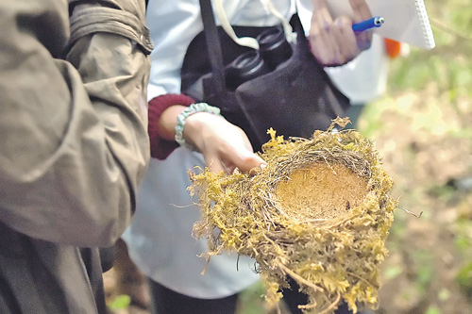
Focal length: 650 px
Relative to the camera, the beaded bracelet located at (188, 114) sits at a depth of 96.7 cm.
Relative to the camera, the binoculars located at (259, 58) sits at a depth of 100.4 cm.
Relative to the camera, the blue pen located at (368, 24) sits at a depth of 98.7 cm.
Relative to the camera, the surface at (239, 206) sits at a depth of 87.2 cm.
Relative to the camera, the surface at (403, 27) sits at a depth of 98.5 cm.
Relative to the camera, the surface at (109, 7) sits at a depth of 78.6 cm.
